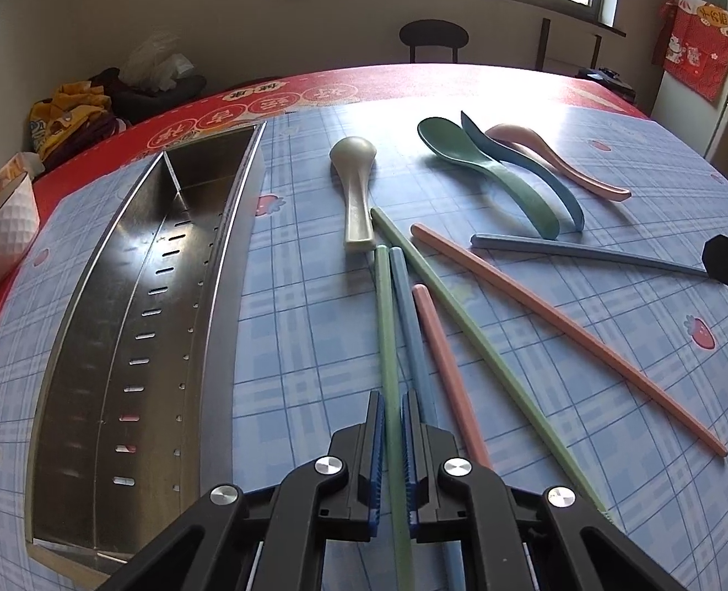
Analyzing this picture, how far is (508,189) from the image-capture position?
0.633 feet

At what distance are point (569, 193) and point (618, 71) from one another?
1.82m

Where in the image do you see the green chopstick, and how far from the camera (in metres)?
[388,334], 0.148 metres

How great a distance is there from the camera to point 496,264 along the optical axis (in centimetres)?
17.4

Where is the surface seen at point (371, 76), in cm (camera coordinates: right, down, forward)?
(0.4, -32.7, 43.1)

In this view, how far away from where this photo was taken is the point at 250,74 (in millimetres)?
970

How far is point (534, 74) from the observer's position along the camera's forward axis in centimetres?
48.4

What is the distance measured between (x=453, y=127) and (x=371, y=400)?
231mm

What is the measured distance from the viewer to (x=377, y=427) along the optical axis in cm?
10.0

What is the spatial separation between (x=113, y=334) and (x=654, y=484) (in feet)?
0.93

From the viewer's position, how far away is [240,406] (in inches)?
5.20

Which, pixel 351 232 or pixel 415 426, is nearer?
pixel 415 426

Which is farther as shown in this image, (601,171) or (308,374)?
(601,171)

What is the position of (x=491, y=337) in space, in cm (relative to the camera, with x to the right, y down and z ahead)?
(5.7, 1.9, 14.5)

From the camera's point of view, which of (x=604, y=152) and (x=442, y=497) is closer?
(x=442, y=497)

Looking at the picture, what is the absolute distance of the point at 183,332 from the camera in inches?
6.21

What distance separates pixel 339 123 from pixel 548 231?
226mm

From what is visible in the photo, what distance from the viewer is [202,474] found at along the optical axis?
0.267 ft
